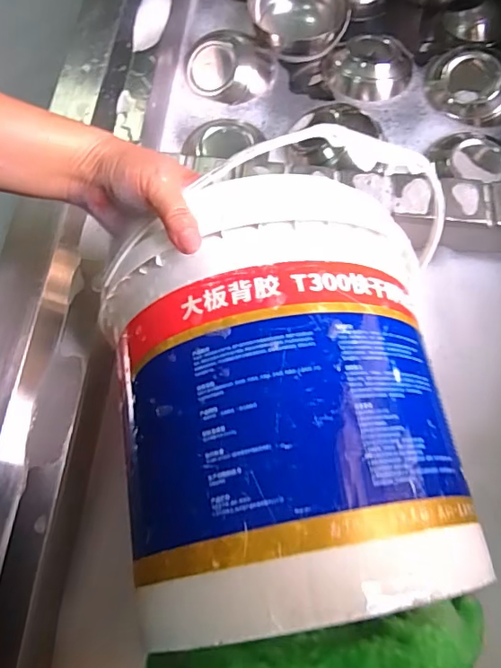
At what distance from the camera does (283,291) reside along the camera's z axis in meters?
0.32

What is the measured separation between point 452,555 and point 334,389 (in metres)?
0.10

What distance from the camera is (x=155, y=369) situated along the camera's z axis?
0.34 meters

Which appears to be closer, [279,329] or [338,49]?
[279,329]

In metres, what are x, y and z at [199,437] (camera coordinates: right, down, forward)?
(-0.028, 0.056, 0.309)

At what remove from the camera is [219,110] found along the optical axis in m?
0.68

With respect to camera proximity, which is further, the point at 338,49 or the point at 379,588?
the point at 338,49

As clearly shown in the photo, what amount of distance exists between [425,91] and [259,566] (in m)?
0.68

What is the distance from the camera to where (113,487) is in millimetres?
557

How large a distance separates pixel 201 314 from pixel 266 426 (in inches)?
3.22

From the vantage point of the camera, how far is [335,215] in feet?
1.17

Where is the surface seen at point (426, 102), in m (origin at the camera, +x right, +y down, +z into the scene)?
(0.251, -0.333, 0.685)

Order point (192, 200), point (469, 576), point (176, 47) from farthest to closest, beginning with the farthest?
point (176, 47), point (192, 200), point (469, 576)

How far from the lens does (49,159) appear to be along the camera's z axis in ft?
1.13

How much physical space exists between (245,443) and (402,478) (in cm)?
8.9

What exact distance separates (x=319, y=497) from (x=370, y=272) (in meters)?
0.15

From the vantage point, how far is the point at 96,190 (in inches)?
13.93

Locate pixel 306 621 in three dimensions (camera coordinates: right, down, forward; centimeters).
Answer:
(2.7, 13.2, 26.6)

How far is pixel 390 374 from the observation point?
0.32 m

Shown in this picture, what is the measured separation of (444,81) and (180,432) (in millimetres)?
631

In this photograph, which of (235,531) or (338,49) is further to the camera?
(338,49)

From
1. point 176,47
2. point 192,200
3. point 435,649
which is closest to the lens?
point 435,649

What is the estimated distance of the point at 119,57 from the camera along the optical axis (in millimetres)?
576
